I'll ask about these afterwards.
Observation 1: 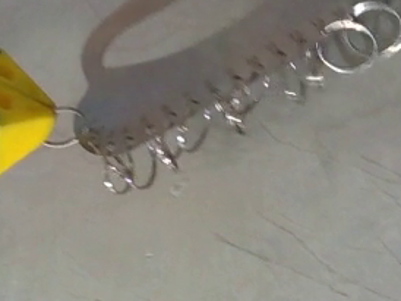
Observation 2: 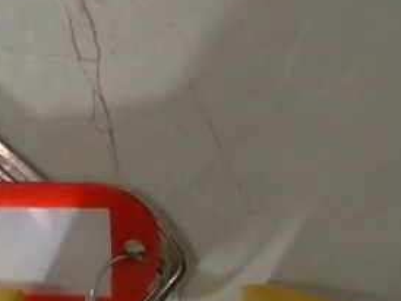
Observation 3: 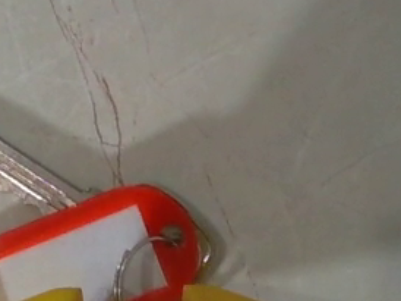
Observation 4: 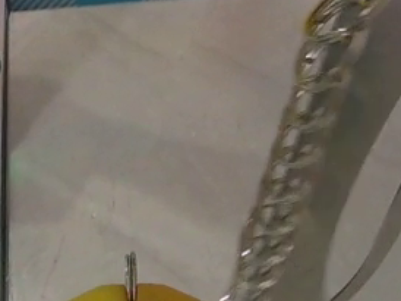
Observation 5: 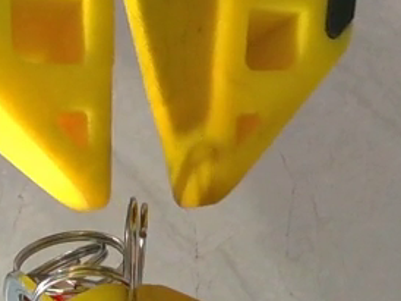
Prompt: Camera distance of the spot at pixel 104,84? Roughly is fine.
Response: 0.08 meters.

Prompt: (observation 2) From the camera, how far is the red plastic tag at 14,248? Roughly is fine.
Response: 0.10 meters.

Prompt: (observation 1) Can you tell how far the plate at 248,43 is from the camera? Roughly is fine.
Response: 0.28 meters.

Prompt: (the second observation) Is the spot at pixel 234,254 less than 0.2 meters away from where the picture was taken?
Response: Yes.

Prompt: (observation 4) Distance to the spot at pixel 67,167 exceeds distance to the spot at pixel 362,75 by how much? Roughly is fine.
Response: 0.36 meters.

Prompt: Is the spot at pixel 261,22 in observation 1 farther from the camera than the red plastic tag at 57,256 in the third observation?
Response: Yes.

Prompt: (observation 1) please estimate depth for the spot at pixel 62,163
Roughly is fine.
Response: 0.33 meters.

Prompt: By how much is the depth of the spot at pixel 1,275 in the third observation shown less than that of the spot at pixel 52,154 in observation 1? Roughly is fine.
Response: 0.24 meters.

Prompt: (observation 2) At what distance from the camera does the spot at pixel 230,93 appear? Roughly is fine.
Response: 0.10 meters.

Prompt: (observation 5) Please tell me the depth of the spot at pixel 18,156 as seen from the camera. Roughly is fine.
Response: 0.09 meters.

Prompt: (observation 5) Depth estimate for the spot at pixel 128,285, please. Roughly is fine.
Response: 0.09 meters.

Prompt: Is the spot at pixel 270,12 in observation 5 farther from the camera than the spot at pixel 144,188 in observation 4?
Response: No.

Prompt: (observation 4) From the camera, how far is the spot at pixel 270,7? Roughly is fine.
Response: 0.70 meters.

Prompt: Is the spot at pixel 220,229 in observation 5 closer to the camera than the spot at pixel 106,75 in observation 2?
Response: No.

